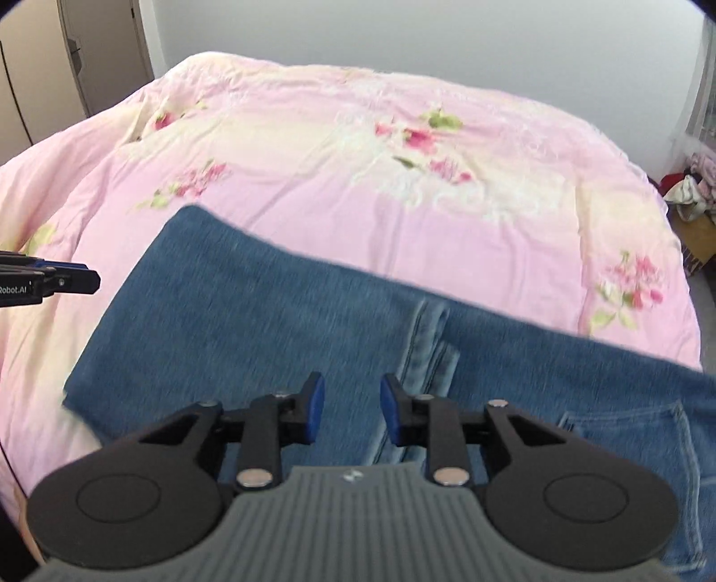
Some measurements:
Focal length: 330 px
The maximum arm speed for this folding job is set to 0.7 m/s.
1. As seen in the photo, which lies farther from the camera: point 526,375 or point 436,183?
point 436,183
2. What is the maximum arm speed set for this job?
0.7 m/s
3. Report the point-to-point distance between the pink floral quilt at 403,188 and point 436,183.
1.7 inches
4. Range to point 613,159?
15.8 inches
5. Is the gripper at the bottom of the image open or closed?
The gripper is open, with a gap between its two fingertips.
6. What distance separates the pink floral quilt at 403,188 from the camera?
14.2 inches
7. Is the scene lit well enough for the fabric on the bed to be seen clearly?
Yes, the scene is brightly lit and the fabric is clearly visible.
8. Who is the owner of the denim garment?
The photo does not show who owns the garment, so this cannot be determined.
